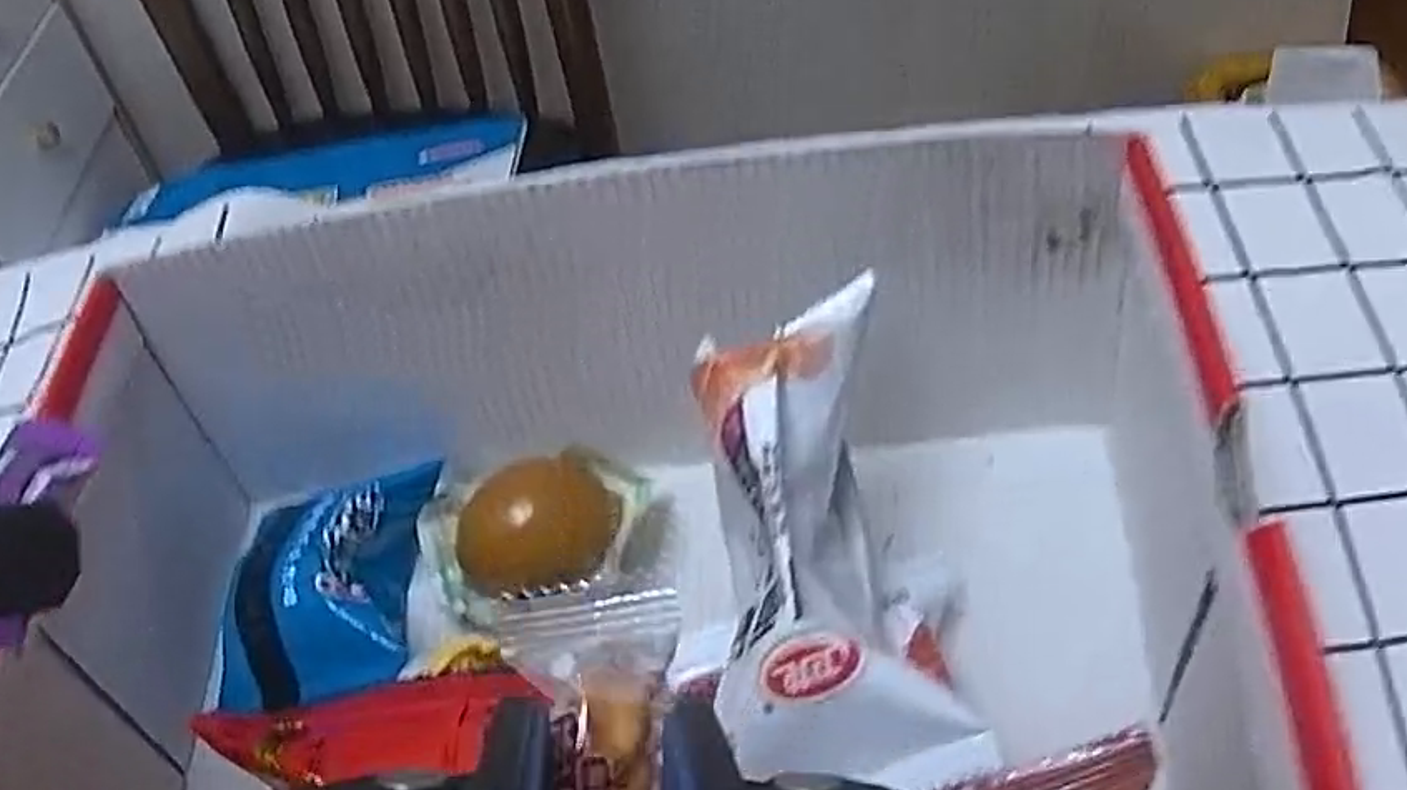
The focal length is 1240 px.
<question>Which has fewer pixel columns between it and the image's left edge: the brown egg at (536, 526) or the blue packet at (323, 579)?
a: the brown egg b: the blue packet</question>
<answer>b: the blue packet</answer>
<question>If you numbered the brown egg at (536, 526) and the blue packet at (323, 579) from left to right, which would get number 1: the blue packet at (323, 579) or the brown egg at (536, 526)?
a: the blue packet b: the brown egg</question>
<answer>a: the blue packet</answer>
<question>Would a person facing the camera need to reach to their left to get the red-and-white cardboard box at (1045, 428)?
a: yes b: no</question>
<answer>a: yes</answer>
